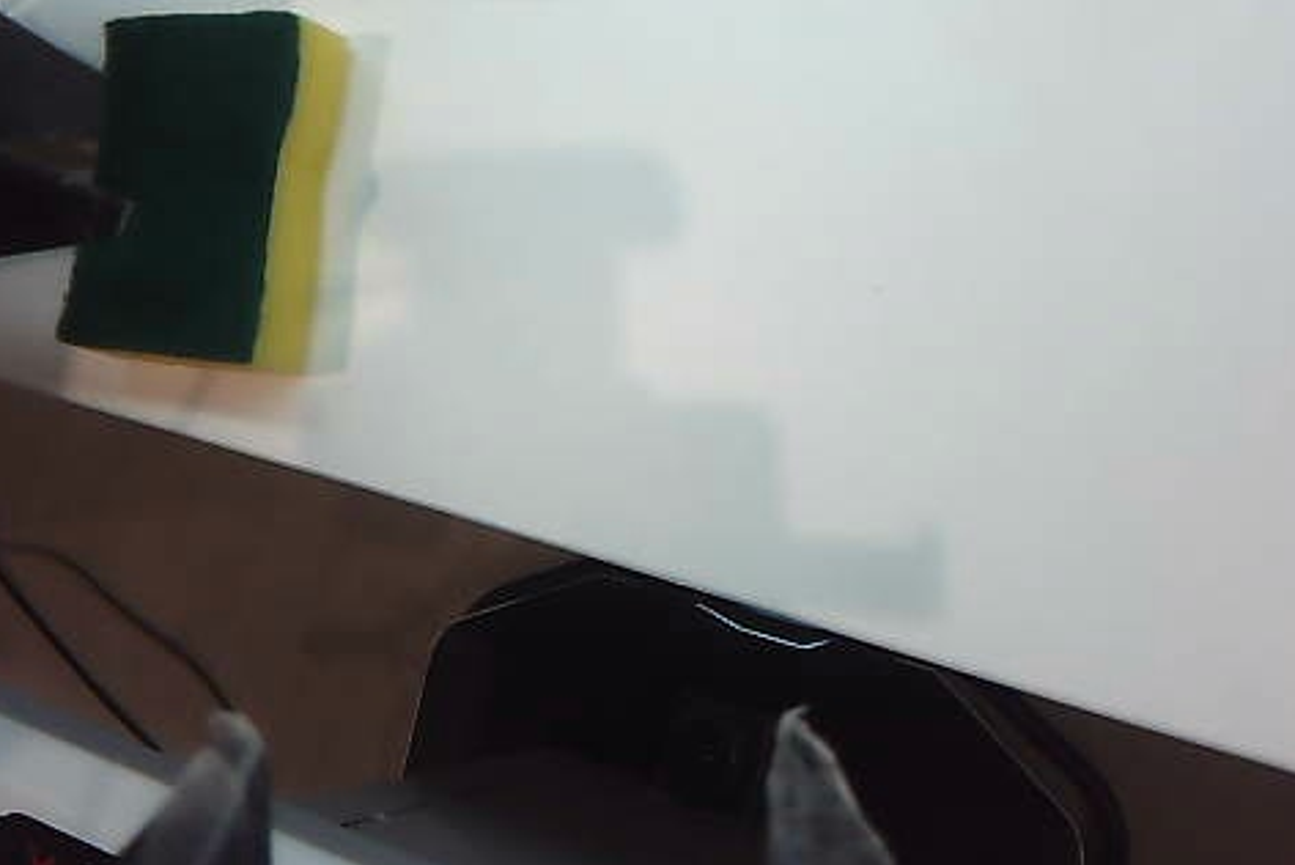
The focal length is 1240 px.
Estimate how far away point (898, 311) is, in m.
0.31
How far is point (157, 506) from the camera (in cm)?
145.7
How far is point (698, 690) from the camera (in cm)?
99.5
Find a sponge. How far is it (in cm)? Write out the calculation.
Position in the image: (226, 105)
Edges: (181, 358), (232, 15)
Size in pixels = √((232 - 181)² + (358 - 15)²) = 347 px
True size ≈ 10.2 cm
Distance = focal length · true size / size in pixels = 1240 · 10.2 / 347 = 36.4 cm
